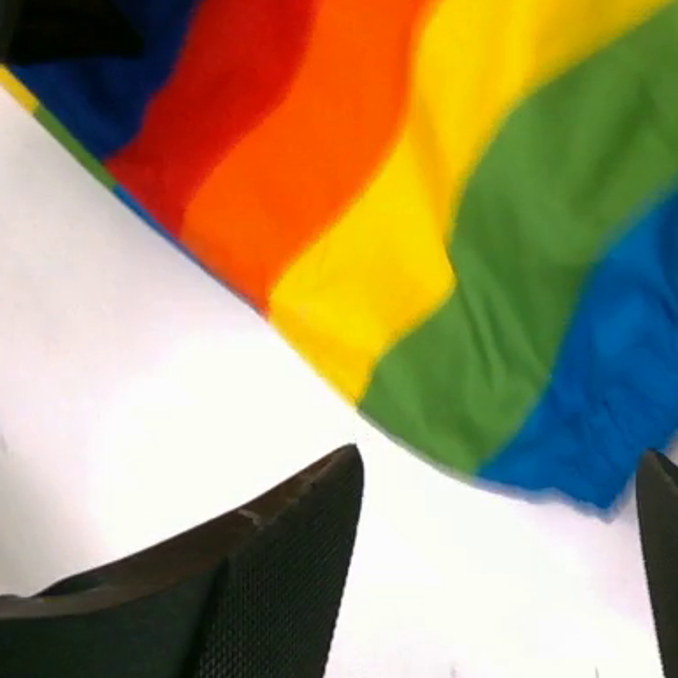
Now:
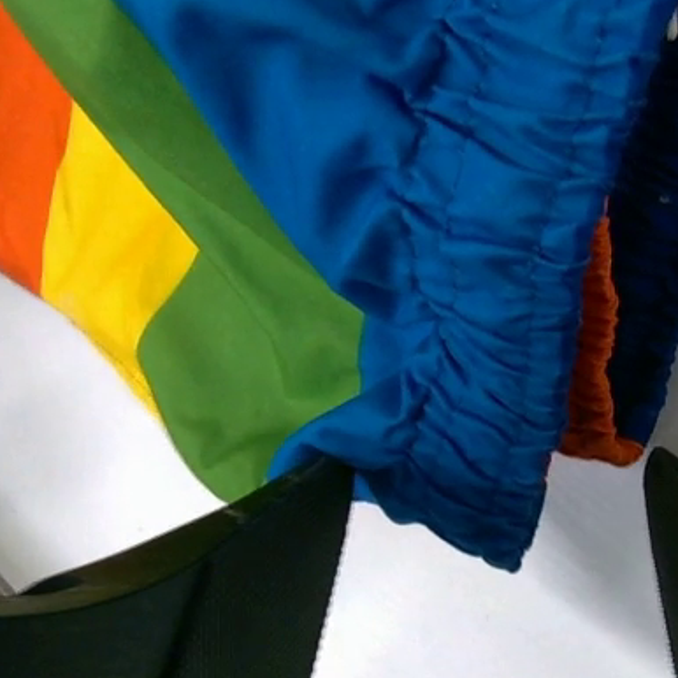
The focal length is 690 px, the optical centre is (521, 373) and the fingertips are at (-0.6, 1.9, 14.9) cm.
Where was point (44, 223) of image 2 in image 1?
[295, 254]
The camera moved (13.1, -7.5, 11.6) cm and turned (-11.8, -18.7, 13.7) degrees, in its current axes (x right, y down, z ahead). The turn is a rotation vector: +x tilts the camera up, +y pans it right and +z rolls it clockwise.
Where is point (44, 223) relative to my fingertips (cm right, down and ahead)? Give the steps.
Same point in image 1: (295, 254)
Lens distortion: small
With the camera's turn undone = (295, 254) rotated by (11.8, 18.7, -13.7) degrees = (483, 143)
Parallax in x = 483 − 44 = 439 px
Pixels from centre = 483 − 521 = -38 px
Depth = (focal length × move right − pixels from centre × move ahead) / parallax = (690 × 13.1 − (-38) × 11.6) / 439 = (9039 − (-440.8)) / 439 = 9479.8 / 439 = 21.6 cm
Right of the camera ≈ -15.1 cm
Down from the camera ≈ -4.8 cm
Offset = (right, down, depth) − fingertips = (-15.1, -4.8, 21.6) − (-0.6, 1.9, 14.9) = (-14.5, -6.7, 6.7) cm
Between the fingers? no
